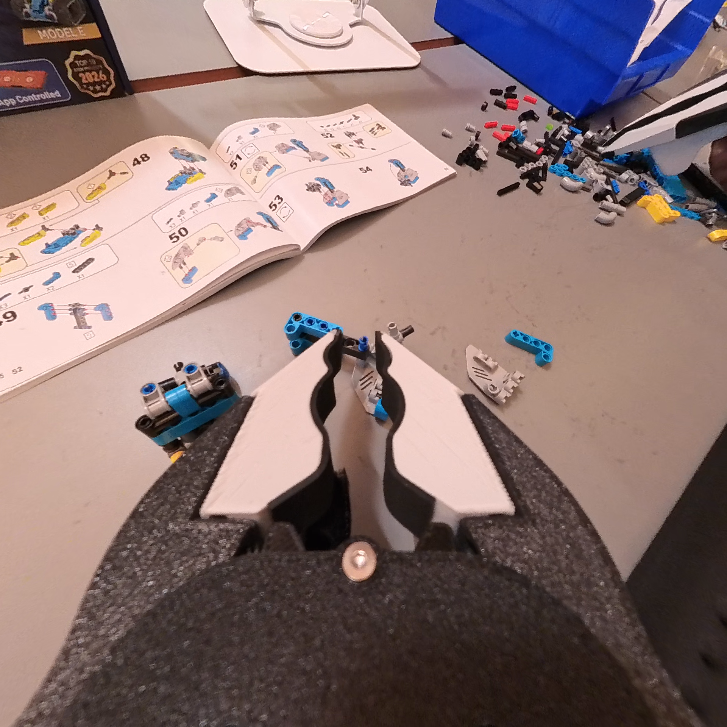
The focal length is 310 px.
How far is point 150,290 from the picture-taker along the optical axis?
0.185m

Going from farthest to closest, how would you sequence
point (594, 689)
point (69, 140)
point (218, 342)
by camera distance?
1. point (69, 140)
2. point (218, 342)
3. point (594, 689)

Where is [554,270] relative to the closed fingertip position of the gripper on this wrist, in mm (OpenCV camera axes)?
(162, -64, 105)

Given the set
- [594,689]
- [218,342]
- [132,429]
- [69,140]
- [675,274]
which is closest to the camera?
[594,689]

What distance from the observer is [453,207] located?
273 millimetres

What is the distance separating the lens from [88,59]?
0.234 m

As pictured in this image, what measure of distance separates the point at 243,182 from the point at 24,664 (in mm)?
286

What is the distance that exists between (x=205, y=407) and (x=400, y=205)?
22.5 centimetres

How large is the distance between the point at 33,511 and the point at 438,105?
0.473 meters

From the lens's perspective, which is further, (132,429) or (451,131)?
(451,131)

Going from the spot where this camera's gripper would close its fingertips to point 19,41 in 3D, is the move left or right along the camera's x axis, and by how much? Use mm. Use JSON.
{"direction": "left", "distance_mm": 236}

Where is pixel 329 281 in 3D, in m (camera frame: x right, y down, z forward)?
(-0.024, -0.058, 0.216)

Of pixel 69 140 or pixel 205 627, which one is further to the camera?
pixel 69 140

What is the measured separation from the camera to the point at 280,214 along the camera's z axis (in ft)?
0.749

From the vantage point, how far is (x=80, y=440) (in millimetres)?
151

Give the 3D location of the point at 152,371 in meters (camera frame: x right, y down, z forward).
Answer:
(-0.118, 0.004, 0.171)

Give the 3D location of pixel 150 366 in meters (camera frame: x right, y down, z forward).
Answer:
(-0.120, 0.002, 0.172)

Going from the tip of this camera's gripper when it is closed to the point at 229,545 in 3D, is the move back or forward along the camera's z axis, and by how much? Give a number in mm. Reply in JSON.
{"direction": "back", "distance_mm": 96}

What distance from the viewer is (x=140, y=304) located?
7.14 inches

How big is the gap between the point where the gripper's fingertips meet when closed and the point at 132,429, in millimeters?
128

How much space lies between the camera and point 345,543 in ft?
0.489

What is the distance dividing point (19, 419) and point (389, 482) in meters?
0.190

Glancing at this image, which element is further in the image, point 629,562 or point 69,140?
point 69,140

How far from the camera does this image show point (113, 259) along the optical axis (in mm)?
190

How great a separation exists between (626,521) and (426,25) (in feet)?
2.066

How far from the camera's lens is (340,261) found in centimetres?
22.6

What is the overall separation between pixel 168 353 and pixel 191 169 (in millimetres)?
135
